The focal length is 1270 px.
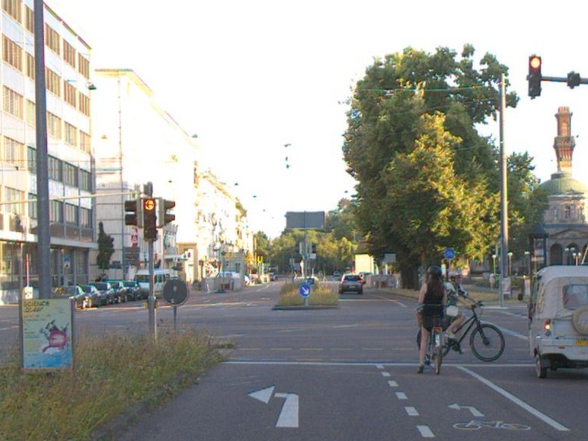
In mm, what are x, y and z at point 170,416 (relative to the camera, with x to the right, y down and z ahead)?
(-1362, 2063, 13966)

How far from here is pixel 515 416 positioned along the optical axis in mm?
14230

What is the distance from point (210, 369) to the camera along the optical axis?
2028cm

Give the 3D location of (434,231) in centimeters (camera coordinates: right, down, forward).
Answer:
(886, 69, 7956)

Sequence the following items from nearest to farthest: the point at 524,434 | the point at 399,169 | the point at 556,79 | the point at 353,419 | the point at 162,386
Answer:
the point at 524,434, the point at 353,419, the point at 162,386, the point at 556,79, the point at 399,169

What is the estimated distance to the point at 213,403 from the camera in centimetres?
1541

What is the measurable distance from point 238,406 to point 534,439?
4096mm

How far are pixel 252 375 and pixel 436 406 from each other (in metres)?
5.10

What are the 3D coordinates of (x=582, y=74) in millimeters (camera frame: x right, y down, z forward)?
(6130, -2957, 27039)

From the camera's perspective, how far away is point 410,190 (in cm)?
7869

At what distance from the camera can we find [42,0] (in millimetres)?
16595

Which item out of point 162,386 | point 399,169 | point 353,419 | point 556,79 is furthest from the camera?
point 399,169

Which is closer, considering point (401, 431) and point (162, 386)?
point (401, 431)

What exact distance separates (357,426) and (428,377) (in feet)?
22.2

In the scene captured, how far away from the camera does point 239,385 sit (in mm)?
17896

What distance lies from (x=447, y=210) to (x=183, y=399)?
60.7 metres

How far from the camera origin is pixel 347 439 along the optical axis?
39.9ft

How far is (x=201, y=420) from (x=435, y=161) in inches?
2551

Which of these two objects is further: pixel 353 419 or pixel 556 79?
pixel 556 79

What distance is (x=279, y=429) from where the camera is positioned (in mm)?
12855

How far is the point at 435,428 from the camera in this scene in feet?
43.0

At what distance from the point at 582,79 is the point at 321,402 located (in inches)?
542

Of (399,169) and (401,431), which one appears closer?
(401,431)
